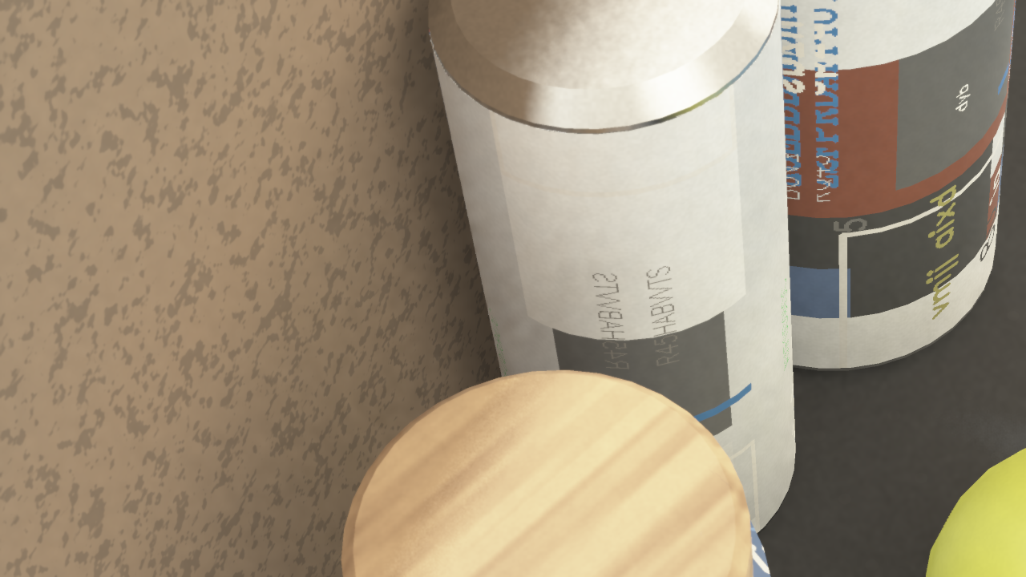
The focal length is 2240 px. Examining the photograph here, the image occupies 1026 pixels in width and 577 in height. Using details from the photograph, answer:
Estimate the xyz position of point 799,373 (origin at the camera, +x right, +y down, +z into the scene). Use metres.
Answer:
(0.057, 0.017, 0.449)

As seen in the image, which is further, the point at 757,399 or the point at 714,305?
the point at 757,399

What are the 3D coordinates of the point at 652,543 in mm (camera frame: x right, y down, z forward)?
(19, 35, 306)

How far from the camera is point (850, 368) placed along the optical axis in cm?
44.3

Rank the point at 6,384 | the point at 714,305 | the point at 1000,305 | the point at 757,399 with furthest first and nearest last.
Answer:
the point at 1000,305 → the point at 757,399 → the point at 714,305 → the point at 6,384

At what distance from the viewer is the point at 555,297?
35.7 centimetres

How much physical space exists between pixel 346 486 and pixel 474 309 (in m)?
0.05

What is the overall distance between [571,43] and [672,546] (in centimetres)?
7.5

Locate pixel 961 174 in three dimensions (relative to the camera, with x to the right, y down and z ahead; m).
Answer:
(0.082, -0.021, 0.408)

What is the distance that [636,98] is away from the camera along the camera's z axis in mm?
321

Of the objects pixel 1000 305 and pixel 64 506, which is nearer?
pixel 64 506

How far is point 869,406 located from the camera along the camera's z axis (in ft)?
1.45

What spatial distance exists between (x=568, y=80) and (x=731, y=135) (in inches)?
1.08

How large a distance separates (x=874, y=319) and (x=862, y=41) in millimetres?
78

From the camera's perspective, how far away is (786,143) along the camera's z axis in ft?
1.29

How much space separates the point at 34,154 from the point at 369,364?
0.378ft

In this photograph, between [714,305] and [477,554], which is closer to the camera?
[477,554]

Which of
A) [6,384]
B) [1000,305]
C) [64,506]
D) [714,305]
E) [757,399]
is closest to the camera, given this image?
[6,384]

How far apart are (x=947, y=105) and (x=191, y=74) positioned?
14.9 centimetres

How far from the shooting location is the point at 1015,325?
1.477 ft

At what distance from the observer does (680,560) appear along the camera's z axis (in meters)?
0.30

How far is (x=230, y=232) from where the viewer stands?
0.32 metres

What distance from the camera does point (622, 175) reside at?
12.98 inches
